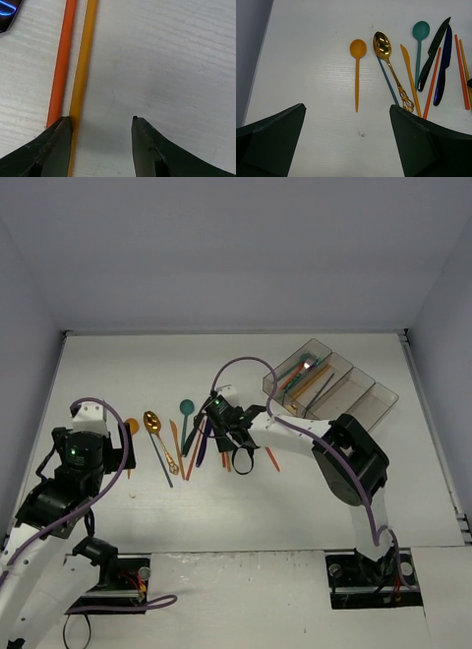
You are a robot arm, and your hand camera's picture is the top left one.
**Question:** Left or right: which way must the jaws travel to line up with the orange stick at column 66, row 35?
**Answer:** Left

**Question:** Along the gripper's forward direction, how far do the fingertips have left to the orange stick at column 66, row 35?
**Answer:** Approximately 1.2 inches

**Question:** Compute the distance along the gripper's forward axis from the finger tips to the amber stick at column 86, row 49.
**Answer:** Approximately 1.1 inches

